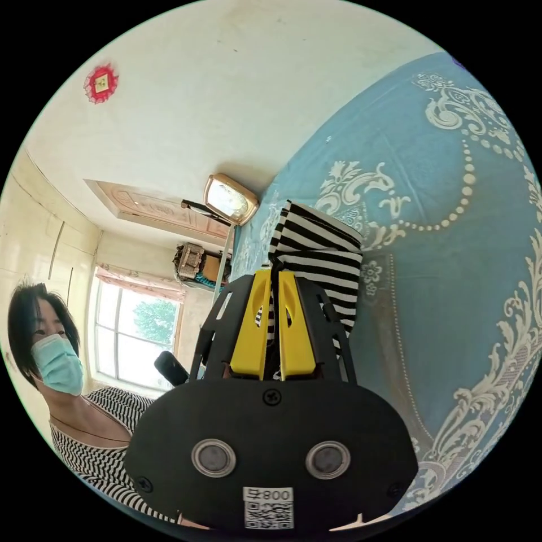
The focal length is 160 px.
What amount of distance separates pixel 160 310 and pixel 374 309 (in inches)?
125.90

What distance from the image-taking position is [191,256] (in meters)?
1.944

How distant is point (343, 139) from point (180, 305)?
2.949 meters

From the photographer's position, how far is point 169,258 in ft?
7.967

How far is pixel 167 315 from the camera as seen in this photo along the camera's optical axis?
248.1 centimetres

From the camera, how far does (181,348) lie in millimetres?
2421

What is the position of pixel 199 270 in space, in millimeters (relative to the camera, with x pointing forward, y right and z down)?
(2088, -1040, -67)

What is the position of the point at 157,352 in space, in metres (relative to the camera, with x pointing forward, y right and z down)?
(2.365, -2.242, 1.493)

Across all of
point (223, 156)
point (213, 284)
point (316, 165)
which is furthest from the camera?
point (213, 284)

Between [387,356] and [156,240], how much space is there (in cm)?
285.2

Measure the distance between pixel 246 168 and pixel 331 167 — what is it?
0.499m

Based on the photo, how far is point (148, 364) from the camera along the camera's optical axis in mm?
2255

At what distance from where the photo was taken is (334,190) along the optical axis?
0.287 metres

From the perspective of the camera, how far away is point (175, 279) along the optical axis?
2.427 metres

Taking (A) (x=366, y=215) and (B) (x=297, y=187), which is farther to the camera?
(B) (x=297, y=187)

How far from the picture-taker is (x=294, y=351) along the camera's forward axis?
0.214 feet

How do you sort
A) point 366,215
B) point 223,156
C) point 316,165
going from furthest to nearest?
point 223,156
point 316,165
point 366,215

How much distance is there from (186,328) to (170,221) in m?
1.843

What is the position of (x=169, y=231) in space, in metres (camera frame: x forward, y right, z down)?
(1.673, -1.284, -0.533)

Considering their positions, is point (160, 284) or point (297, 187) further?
point (160, 284)

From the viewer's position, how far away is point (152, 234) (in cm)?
186.7

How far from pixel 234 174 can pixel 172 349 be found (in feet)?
10.080

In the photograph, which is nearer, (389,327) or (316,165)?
(389,327)
